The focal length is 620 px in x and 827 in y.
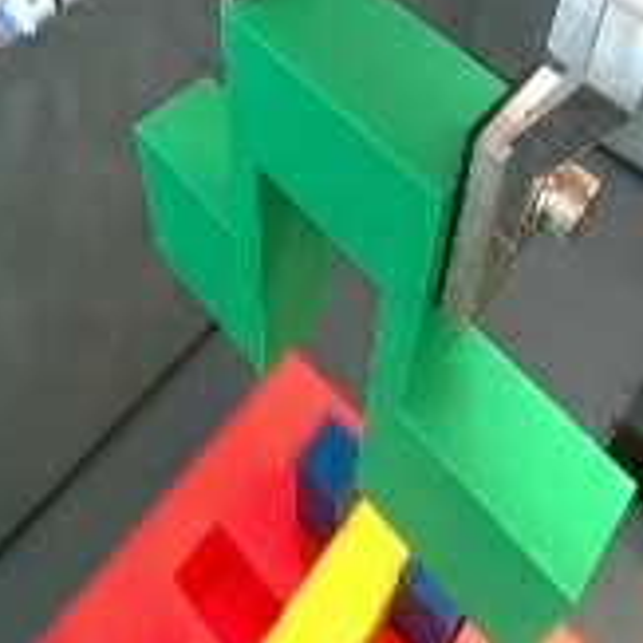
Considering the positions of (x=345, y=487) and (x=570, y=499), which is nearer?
(x=570, y=499)

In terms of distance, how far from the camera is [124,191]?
0.453 m

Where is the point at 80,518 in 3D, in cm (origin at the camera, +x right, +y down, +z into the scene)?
(-16.6, 10.2, 42.8)

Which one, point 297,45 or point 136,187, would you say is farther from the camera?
point 136,187

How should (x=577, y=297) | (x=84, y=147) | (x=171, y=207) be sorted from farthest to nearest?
(x=577, y=297) > (x=84, y=147) > (x=171, y=207)

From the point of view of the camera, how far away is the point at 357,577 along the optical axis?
1.060ft

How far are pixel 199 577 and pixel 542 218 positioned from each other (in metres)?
0.319

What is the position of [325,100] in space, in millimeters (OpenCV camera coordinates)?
(1, -35, 131)

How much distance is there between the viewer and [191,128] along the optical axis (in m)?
0.213

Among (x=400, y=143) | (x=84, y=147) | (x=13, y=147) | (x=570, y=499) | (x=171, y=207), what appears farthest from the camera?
(x=84, y=147)

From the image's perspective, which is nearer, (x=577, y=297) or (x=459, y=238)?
(x=459, y=238)

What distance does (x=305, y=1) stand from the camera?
147mm

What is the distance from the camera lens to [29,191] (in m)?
0.418

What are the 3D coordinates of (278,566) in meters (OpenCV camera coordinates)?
(-0.025, 0.105, 0.357)

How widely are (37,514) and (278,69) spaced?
0.375 m

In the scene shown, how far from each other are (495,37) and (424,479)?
0.558 m

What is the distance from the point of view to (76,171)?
0.434 m

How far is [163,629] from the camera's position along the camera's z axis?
1.119ft

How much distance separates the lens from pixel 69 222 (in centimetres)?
43.2

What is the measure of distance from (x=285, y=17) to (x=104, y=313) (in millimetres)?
343

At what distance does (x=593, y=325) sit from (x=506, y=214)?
0.429 metres

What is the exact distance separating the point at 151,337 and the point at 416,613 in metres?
0.256

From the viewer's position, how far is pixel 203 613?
38.7 centimetres
